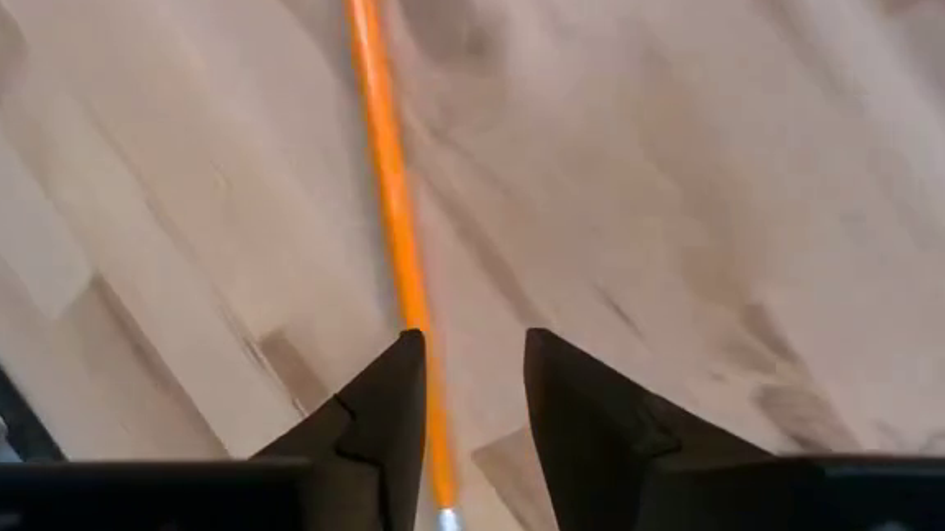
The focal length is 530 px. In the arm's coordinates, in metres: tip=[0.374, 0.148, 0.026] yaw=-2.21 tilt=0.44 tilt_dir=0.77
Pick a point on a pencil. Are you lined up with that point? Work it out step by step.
Pencil: at (392, 245)
Spot straight below the gripper: (524, 299)
Offset right in the picture ≈ -0.035 m
Offset up in the picture ≈ 0.012 m
Picture right, in the arm's axes = (cos(yaw), sin(yaw)) = (cos(-2.21), sin(-2.21)) = (-0.597, -0.803)
Picture up, in the arm's axes = (-sin(yaw), cos(yaw)) = (0.803, -0.597)
Move = offset right × picture right + offset up × picture up = -0.035 × (-0.597, -0.803) + 0.012 × (0.803, -0.597) = (0.031, 0.021) m
Target = tip + move = (0.374, 0.148) + (0.031, 0.021) = (0.405, 0.169) m
Distance to move = √(0.031² + 0.021²) = 0.037 m
Lined up (within 0.02 m)? 0.037 ≥ 0.02, so no
